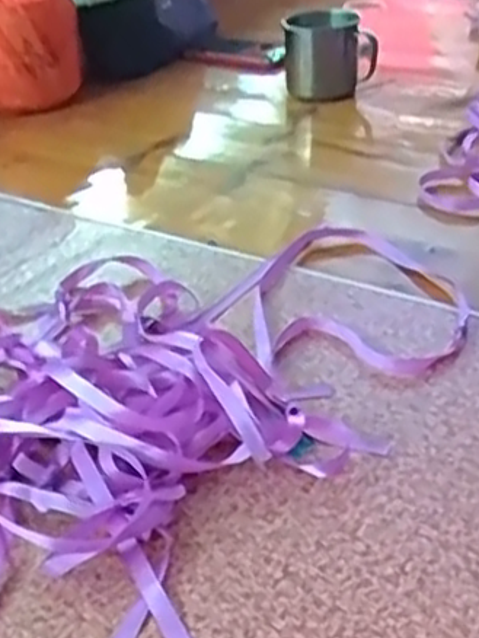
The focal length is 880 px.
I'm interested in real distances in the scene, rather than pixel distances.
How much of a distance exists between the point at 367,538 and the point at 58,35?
28.43 inches

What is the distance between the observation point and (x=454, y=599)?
0.405 meters

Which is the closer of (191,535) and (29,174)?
(191,535)

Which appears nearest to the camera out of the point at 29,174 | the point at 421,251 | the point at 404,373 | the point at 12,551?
the point at 12,551

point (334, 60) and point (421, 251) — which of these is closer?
point (421, 251)

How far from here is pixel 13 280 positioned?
2.219 ft

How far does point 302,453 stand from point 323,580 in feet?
0.316

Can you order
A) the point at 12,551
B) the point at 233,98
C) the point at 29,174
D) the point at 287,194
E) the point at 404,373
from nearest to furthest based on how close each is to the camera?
the point at 12,551
the point at 404,373
the point at 287,194
the point at 29,174
the point at 233,98

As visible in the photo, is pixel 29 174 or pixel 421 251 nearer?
pixel 421 251

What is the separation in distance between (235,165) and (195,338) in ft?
1.047

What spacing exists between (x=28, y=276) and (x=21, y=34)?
14.49 inches

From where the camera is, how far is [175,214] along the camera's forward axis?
784mm

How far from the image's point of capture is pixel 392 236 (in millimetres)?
710

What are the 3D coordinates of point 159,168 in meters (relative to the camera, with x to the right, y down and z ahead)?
(-0.076, -0.142, 0.845)

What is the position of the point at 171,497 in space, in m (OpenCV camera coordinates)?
(-0.036, 0.093, 0.450)

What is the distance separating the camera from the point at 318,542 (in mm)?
439

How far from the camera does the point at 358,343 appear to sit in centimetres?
57.6

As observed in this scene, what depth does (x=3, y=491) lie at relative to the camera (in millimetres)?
465

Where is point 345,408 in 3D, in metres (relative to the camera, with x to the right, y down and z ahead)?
(0.064, 0.054, 0.529)

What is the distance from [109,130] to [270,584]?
67.5cm

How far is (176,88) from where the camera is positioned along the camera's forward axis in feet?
3.549

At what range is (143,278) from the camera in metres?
0.671

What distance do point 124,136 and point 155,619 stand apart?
0.667 m
